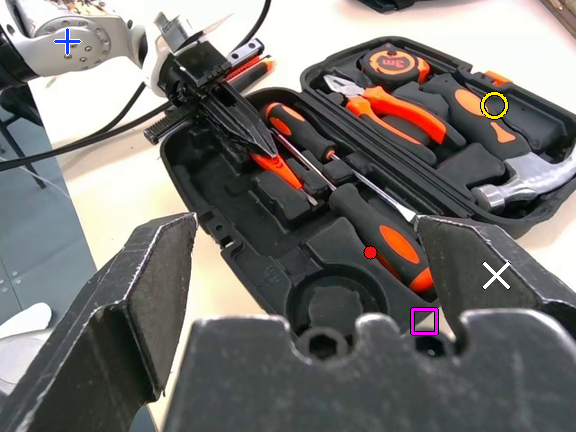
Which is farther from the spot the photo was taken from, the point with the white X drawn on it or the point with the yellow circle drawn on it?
point with the yellow circle drawn on it
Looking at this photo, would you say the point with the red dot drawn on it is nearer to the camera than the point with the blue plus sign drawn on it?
yep
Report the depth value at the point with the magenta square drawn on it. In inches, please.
8.2
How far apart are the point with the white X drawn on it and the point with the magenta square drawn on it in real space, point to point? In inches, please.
6.1
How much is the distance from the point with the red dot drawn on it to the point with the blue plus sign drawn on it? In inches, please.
10.7
